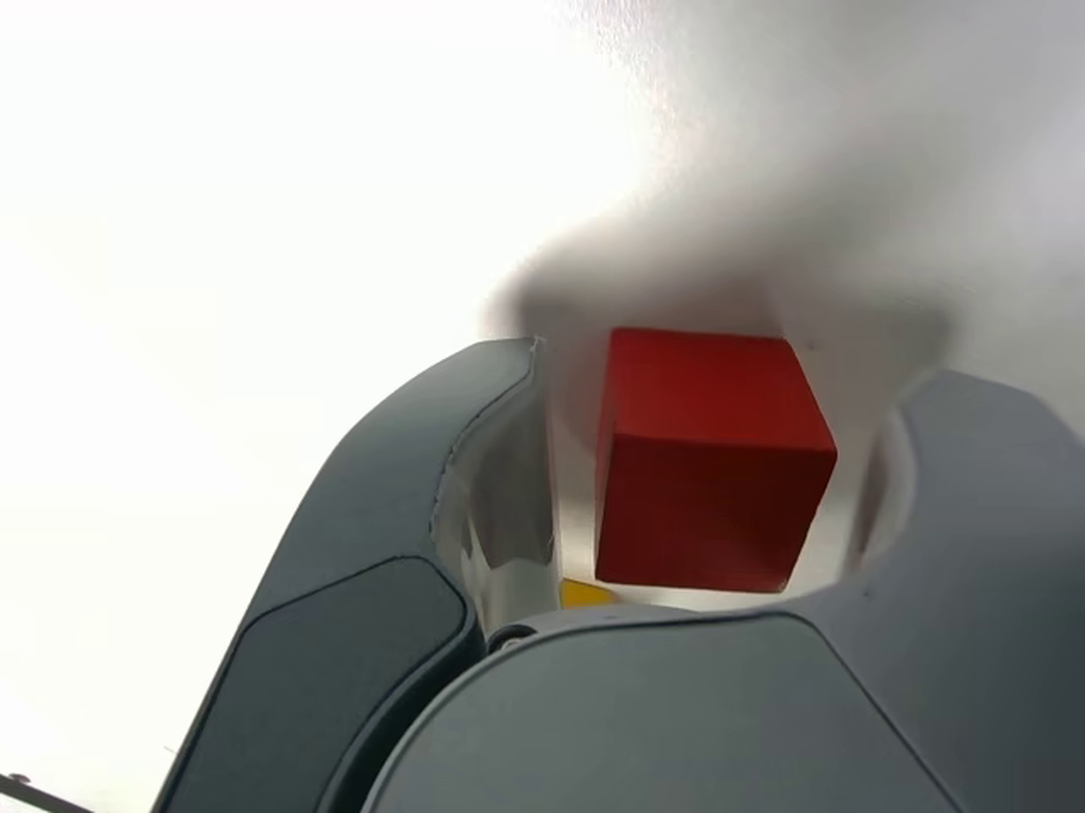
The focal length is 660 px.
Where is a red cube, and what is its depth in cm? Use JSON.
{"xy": [717, 453], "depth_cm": 11.8}
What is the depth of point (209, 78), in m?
0.125
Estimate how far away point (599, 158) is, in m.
0.129
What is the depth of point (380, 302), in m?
0.150
